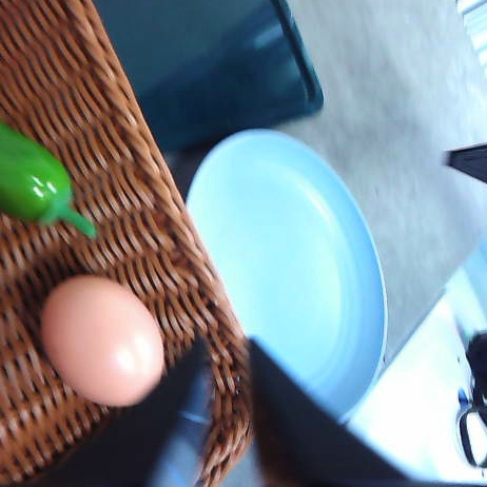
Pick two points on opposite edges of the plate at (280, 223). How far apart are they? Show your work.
True size ≈ 20.8 cm
Opposite edges: (239, 133), (360, 398)
Apparent size = √((360 - 239)² + (398 - 133)²) = 291 px
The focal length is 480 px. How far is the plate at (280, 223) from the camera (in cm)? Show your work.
Depth = focal length · true size / apparent size = 480 · 20.8 / 291 = 34.3 cm
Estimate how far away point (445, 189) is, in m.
0.594
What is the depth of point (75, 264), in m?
0.234
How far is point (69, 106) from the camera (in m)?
0.219
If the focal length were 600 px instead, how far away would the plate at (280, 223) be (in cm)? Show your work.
Depth = focal length · true size / apparent size = 600 · 20.8 / 291 = 42.9 cm
